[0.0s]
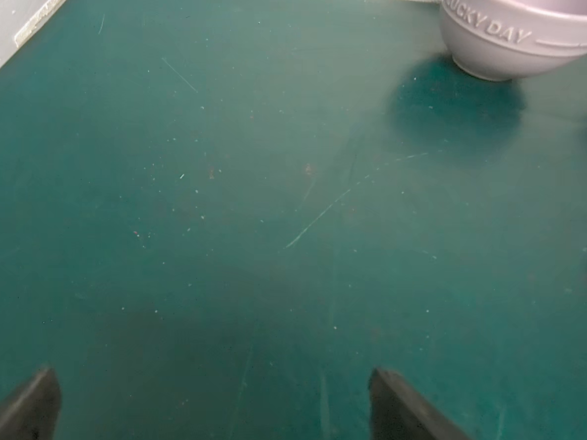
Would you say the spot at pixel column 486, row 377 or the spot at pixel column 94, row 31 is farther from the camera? The spot at pixel column 94, row 31
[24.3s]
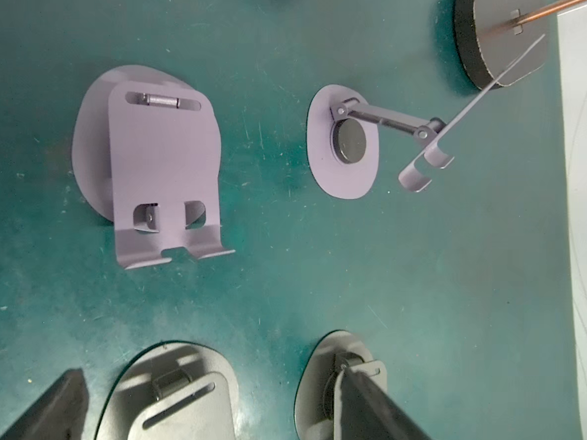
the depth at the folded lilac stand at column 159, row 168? Around 0.155 m
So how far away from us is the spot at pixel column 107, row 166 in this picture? Around 0.152 m
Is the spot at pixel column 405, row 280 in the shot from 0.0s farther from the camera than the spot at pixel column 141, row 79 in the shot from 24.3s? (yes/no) Yes
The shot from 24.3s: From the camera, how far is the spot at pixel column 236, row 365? Around 0.207 m
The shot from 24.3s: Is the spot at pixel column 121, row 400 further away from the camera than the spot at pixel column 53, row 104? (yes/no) Yes
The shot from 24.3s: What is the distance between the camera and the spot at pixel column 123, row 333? Around 0.159 m
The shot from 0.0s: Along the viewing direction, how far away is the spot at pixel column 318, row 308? Around 0.174 m
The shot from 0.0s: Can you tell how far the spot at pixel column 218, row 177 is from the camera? Around 0.206 m
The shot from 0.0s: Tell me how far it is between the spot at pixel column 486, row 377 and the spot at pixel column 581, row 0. Around 0.300 m
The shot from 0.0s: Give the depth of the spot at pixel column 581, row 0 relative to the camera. Around 0.314 m
